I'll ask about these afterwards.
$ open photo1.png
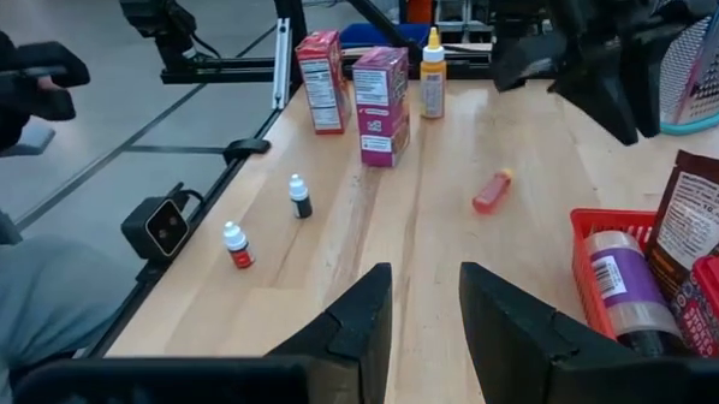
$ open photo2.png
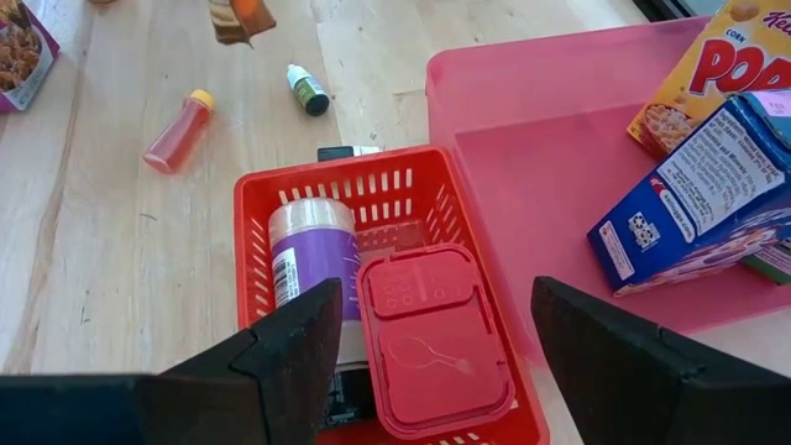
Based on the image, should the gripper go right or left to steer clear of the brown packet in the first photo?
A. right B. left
B.
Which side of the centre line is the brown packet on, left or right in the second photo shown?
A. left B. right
A.
